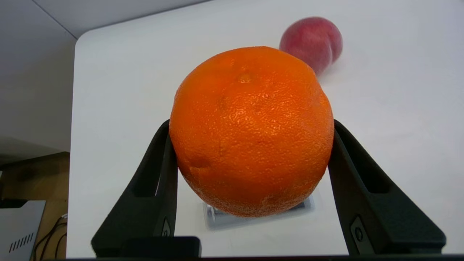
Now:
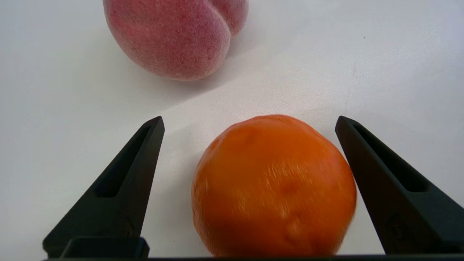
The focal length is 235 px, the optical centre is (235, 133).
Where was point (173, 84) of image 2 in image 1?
hidden
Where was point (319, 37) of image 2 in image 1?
[372, 72]
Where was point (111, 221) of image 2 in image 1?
on the gripper
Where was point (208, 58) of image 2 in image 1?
[321, 68]
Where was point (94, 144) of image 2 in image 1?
hidden
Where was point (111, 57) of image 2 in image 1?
hidden
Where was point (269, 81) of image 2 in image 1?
[342, 88]
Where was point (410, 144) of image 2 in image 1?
[417, 131]
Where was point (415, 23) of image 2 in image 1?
[427, 72]
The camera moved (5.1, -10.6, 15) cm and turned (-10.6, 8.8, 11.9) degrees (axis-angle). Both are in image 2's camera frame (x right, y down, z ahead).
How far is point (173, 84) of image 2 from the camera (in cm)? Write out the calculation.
Same point in image 1: hidden, so can't triangulate
Depth ≈ 15.8 cm
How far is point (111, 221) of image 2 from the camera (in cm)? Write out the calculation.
Same point in image 1: it moves with the camera, so can't triangulate
Depth ≈ 6.5 cm
